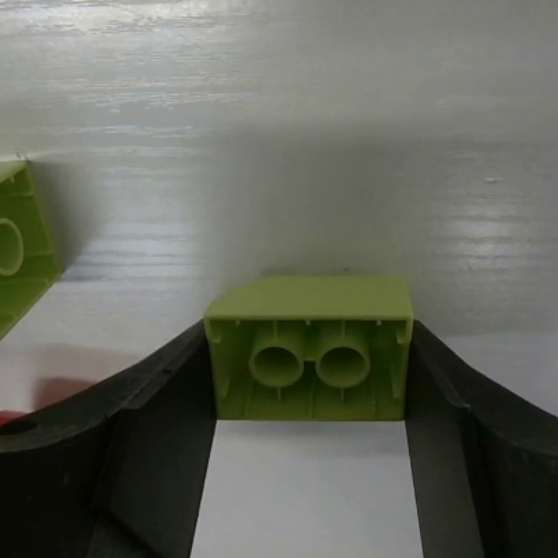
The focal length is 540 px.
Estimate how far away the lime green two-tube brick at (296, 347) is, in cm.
12.3
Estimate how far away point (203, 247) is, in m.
0.140
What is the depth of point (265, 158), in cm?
13.0
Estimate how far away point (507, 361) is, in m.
0.158
